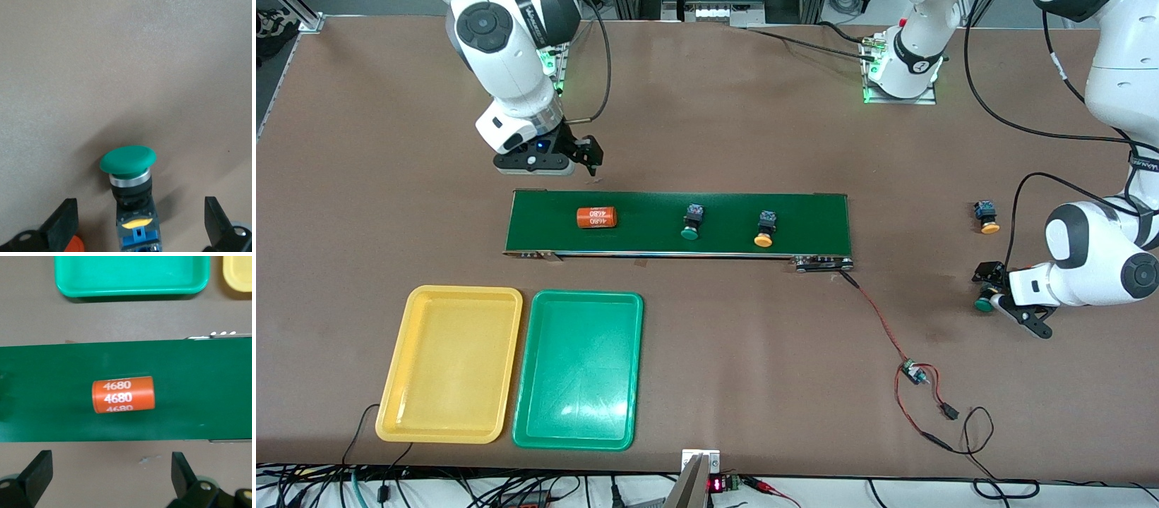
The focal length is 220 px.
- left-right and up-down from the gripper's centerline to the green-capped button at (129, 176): Left: 7 mm; up: 28 mm.
